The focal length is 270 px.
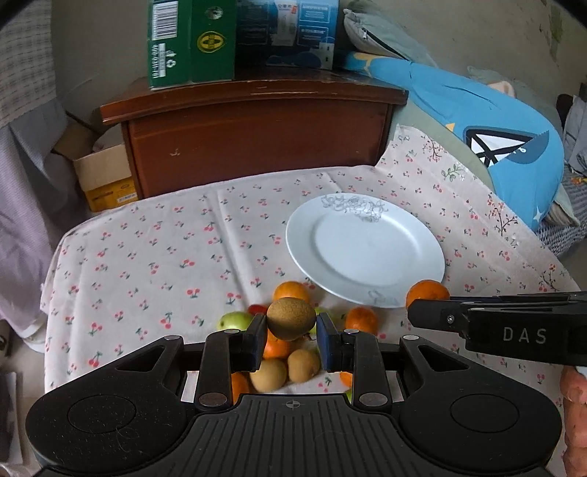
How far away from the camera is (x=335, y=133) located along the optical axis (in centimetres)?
43.6

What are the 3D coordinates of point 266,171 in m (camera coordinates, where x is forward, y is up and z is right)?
(0.441, 0.137, -0.046)

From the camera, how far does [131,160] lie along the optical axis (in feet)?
1.106

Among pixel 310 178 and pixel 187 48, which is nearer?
pixel 187 48

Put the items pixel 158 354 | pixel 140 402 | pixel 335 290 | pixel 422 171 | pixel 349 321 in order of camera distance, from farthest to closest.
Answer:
pixel 422 171, pixel 335 290, pixel 349 321, pixel 158 354, pixel 140 402

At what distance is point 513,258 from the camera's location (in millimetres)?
302

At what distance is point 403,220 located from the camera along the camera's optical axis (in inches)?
14.76

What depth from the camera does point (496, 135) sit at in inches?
10.94

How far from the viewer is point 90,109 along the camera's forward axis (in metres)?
0.522

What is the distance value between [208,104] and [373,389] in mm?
379

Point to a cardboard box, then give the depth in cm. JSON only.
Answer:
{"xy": [105, 176], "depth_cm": 42.6}

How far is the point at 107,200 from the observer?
472 millimetres

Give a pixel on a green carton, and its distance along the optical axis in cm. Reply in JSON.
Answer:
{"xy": [191, 40], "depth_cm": 24.7}

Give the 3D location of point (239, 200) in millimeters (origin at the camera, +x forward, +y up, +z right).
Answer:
(392, 77, -81)

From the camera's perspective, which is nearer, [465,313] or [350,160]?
[465,313]

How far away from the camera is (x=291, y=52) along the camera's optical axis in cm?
49.0

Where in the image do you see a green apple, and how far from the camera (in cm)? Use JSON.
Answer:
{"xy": [235, 320], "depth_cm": 22.7}

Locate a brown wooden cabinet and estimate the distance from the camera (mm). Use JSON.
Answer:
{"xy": [257, 128], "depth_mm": 381}

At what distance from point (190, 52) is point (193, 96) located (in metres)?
0.063

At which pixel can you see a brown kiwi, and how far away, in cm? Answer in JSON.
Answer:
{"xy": [291, 318], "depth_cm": 14.4}

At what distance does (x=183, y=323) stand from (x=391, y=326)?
206 millimetres

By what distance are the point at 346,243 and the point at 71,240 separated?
15.71 inches

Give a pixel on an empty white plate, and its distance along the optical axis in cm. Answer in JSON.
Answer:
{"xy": [415, 242], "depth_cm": 34.9}
